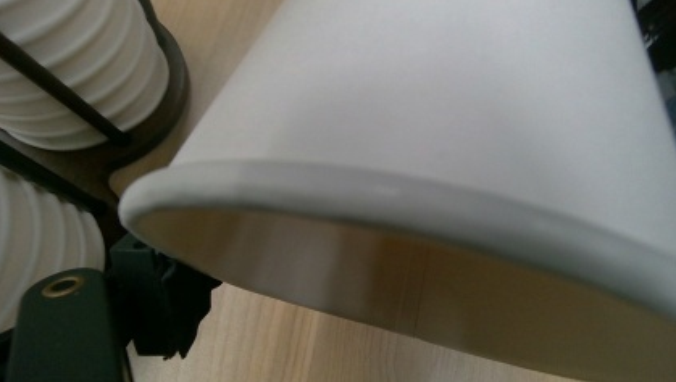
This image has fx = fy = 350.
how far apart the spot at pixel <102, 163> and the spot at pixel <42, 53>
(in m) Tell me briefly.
Just about 0.07 m.

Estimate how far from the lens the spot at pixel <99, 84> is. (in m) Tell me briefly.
Around 0.15 m.

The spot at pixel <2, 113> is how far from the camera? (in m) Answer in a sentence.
It's 0.15 m away.

